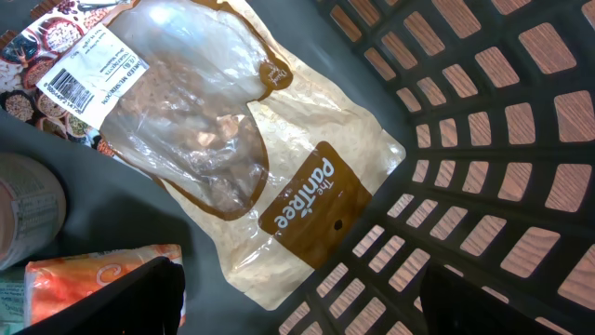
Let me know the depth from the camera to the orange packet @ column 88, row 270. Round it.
16 centimeters

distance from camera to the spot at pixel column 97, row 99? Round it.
17 centimeters

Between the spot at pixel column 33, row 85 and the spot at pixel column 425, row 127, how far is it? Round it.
24 centimeters

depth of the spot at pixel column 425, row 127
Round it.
21 centimeters

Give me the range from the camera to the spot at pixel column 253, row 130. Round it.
19 centimeters

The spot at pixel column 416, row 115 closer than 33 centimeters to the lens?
Yes

